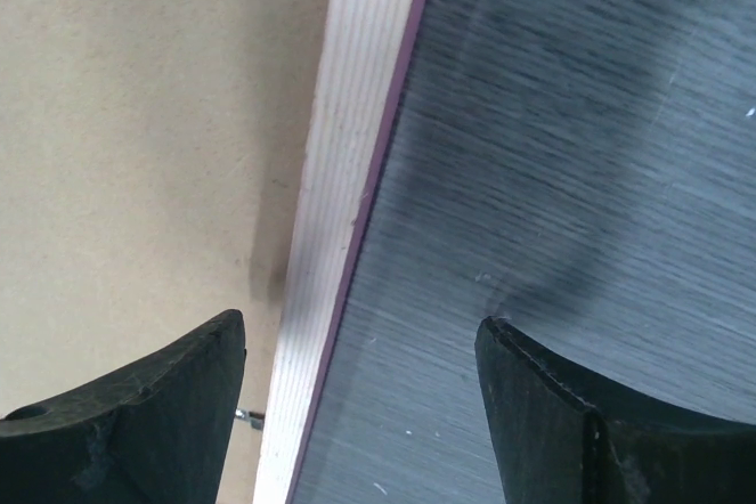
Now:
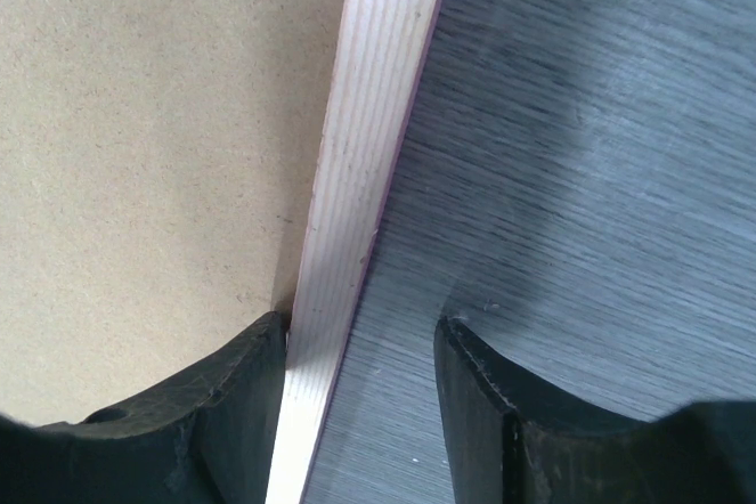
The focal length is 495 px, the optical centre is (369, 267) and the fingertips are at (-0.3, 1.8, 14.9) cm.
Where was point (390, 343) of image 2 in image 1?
[384, 312]
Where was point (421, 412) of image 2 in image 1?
[415, 383]
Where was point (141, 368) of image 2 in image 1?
[145, 332]
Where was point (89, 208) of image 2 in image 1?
[95, 170]
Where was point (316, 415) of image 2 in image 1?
[312, 380]
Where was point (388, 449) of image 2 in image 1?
[382, 421]
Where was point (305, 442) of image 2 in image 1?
[301, 407]
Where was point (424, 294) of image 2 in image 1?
[417, 264]
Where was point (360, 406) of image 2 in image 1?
[356, 376]
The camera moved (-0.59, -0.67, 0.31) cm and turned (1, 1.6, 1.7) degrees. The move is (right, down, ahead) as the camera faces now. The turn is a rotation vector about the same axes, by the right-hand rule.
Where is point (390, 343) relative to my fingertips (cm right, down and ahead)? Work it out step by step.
Same point in image 1: (384, 312)
Lens distortion: small
Corrected for the turn = (384, 312) rotated by (-1, -1.6, -1.7) degrees = (372, 320)
Shift in y = 320 - 343 = -23 px
Pixels from centre = 320 - 267 = 53 px
Depth = (focal length * move down - pixels from centre * move ahead) / shift = (495 * (-0.67) - 53 * 0.31) / (-23) = (-331.65 - 16.43) / (-23) = -348.08 / (-23) = 15.1 cm
Right of the camera = (x - centre x) * depth / focal length = (390 - 369) * 15.1 / 495 = 0.6 cm
Down from the camera = (y - centre y) * depth / focal length = (343 - 267) * 15.1 / 495 = 2.3 cm
Offset = (right, down, depth) - fingertips = (0.6, 2.3, 15.1) - (-0.3, 1.8, 14.9) = (0.9, 0.5, 0.2) cm
Between the fingers? yes
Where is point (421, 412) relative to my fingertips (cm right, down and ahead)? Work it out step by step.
Same point in image 1: (415, 383)
Lens distortion: small
Corrected for the turn = (415, 383) rotated by (-1, -1.6, -1.7) degrees = (405, 391)
Shift in y = 391 - 412 = -21 px
Pixels from centre = 391 - 267 = 124 px
Depth = (focal length * move down - pixels from centre * move ahead) / shift = (495 * (-0.67) - 124 * 0.31) / (-21) = (-331.65 - 38.44) / (-21) = -370.09 / (-21) = 17.6 cm
Right of the camera = (x - centre x) * depth / focal length = (421 - 369) * 17.6 / 495 = 1.8 cm
Down from the camera = (y - centre y) * depth / focal length = (412 - 267) * 17.6 / 495 = 5.2 cm
Offset = (right, down, depth) - fingertips = (1.8, 5.2, 17.6) - (-0.3, 1.8, 14.9) = (2.1, 3.4, 2.7) cm
Between the fingers? no
